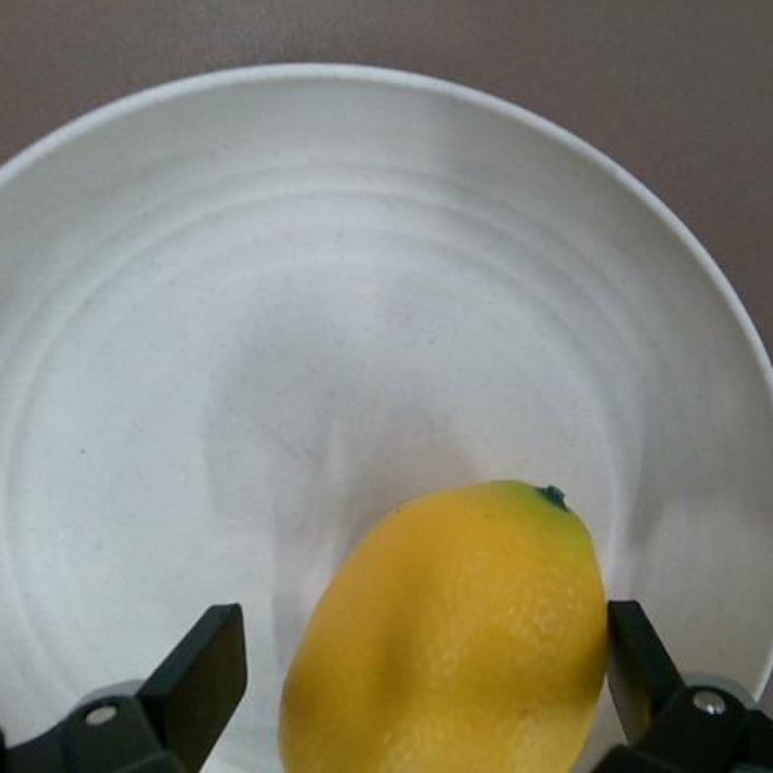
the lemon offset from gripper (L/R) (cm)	right: 0.8
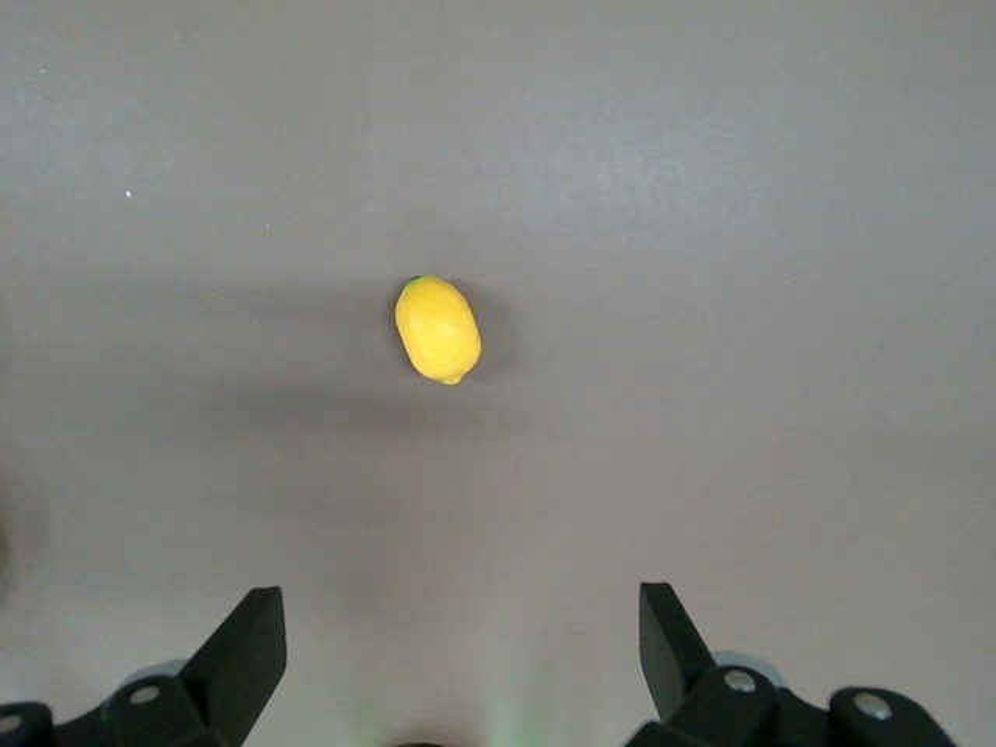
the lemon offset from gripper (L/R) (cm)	left: 4.0
